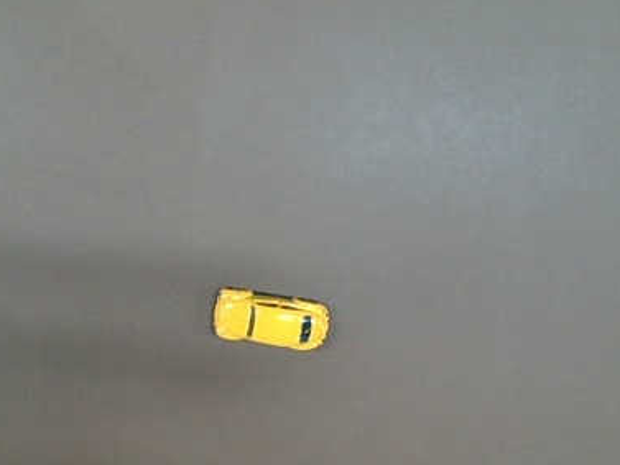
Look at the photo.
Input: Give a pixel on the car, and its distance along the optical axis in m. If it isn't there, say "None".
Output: <268, 321>, 0.563 m
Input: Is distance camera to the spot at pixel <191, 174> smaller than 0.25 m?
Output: No.
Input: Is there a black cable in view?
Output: No.
